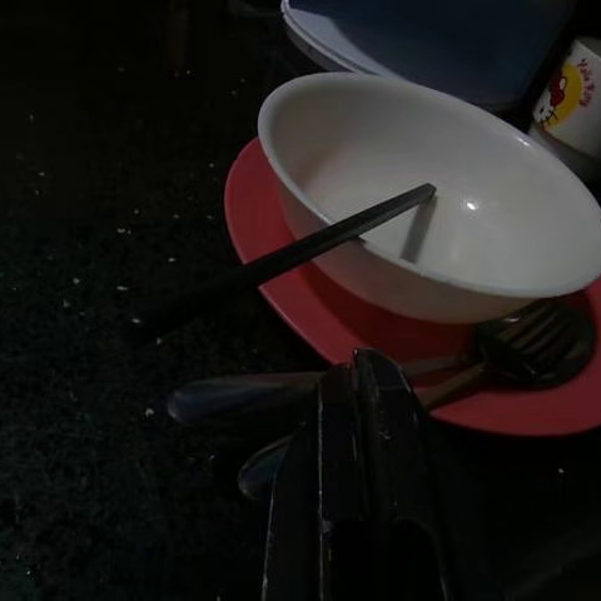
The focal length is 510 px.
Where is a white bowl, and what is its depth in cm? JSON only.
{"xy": [512, 232], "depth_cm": 24.4}
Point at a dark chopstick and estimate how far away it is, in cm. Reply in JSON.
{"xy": [175, 312], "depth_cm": 9.5}
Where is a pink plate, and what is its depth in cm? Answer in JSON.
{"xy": [337, 322], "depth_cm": 18.6}
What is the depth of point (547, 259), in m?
0.22
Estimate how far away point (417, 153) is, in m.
0.27
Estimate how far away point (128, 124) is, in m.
0.26
